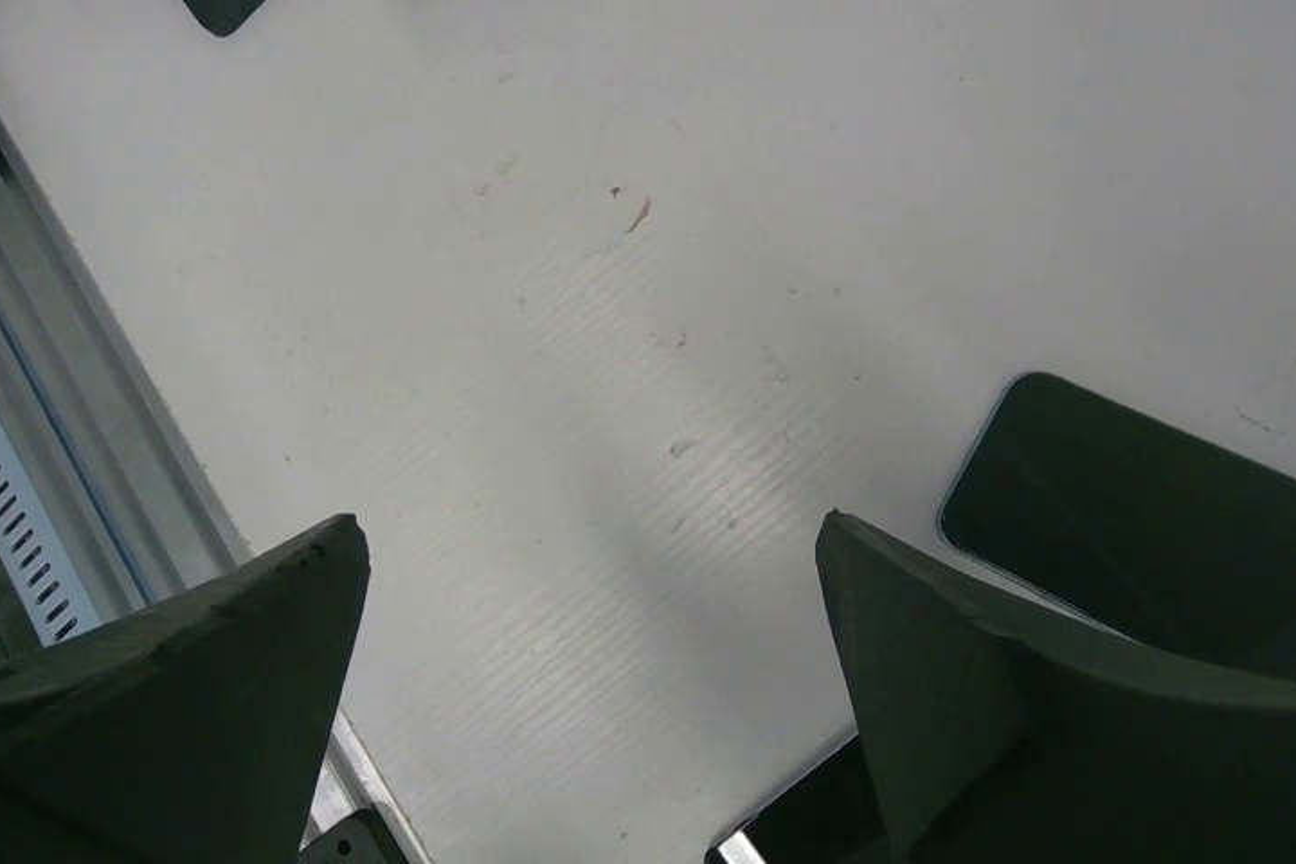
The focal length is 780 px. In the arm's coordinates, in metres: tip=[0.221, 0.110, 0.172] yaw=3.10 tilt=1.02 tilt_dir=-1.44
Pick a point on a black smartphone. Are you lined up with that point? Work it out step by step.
Black smartphone: at (1179, 540)
Going straight down, the gripper lands at: (710, 529)
Gap right in the image ≈ 0.158 m
Gap up in the image ≈ -0.004 m
Image right, in the arm's axes = (cos(yaw), sin(yaw)) = (cos(3.10), sin(3.10)) = (-0.999, 0.042)
Image up, in the arm's axes = (-sin(yaw), cos(yaw)) = (-0.042, -0.999)
Move = gap right × image right + gap up × image up = 0.158 × (-0.999, 0.042) + (-0.004) × (-0.042, -0.999) = (-0.158, 0.011) m
Goal = tip + move = (0.221, 0.110) + (-0.158, 0.011) = (0.063, 0.121) m
Distance to move = √((-0.158)² + 0.011²) = 0.158 m
Lined up (within 0.02 m)? 0.158 ≥ 0.02, so no
